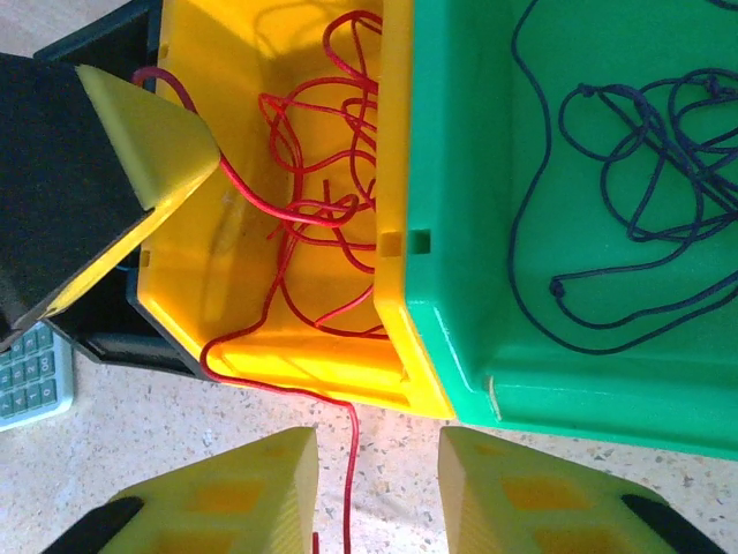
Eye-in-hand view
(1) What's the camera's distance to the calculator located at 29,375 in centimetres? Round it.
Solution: 35 cm
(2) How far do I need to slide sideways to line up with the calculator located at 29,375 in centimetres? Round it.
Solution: 27 cm to the left
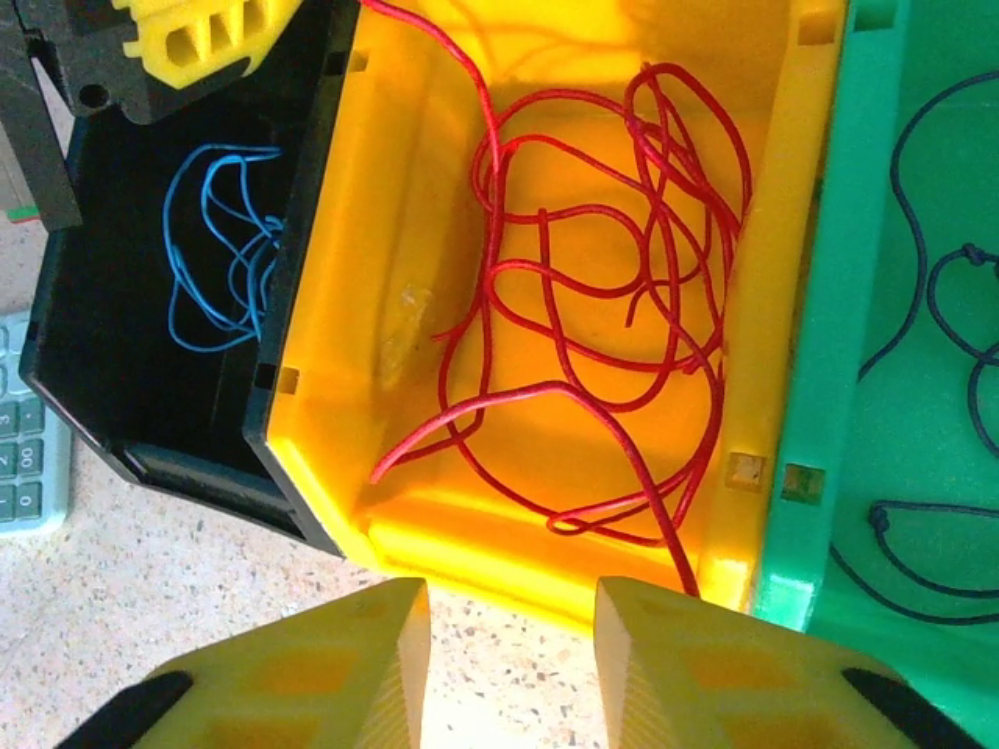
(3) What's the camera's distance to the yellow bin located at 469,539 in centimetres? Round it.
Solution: 17 cm
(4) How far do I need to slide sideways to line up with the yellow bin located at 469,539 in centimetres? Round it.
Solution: 1 cm to the left
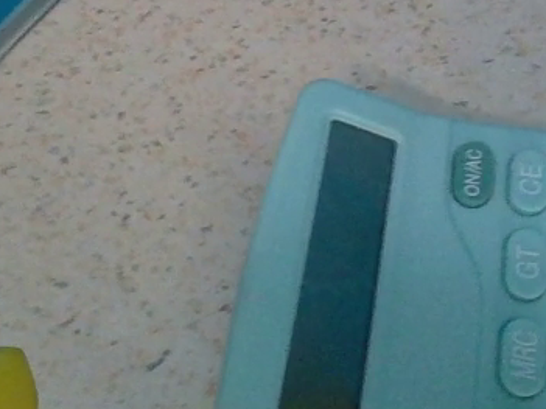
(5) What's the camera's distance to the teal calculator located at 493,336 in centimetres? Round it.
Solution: 13 cm
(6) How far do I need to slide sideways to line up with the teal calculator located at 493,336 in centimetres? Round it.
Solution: 4 cm to the right
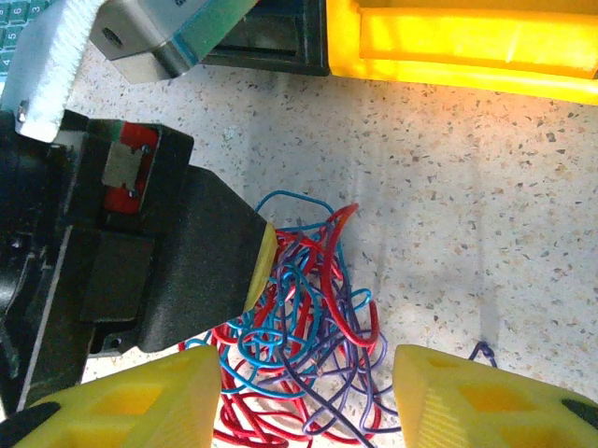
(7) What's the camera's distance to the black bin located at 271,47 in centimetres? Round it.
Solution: 18 cm
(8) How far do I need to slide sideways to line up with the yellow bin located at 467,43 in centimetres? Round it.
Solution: 6 cm to the right
